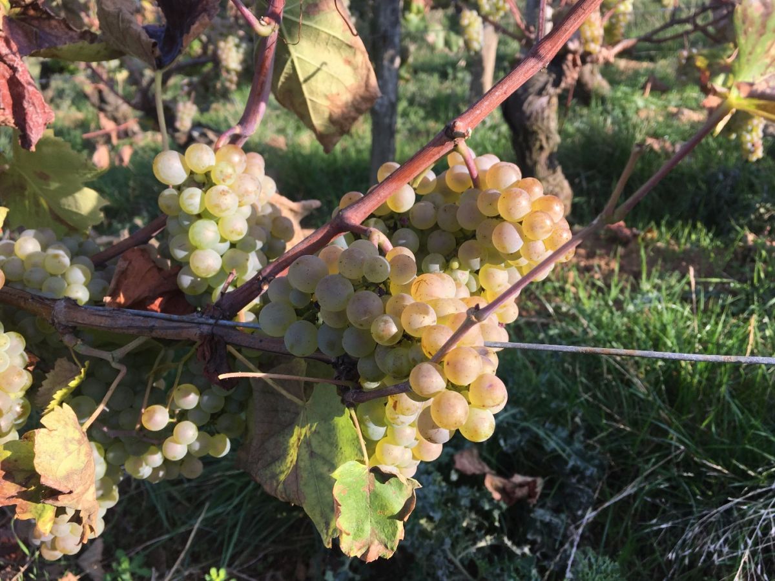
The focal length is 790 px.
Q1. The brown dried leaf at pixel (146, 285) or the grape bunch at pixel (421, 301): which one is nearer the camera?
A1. The grape bunch.

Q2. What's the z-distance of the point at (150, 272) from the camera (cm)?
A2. 36.9 centimetres.

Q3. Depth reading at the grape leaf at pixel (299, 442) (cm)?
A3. 33.5 centimetres.

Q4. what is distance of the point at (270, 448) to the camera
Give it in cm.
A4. 34.3 centimetres.

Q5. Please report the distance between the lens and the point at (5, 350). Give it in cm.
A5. 34.2 centimetres.

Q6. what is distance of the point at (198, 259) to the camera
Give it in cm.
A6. 34.9 centimetres.

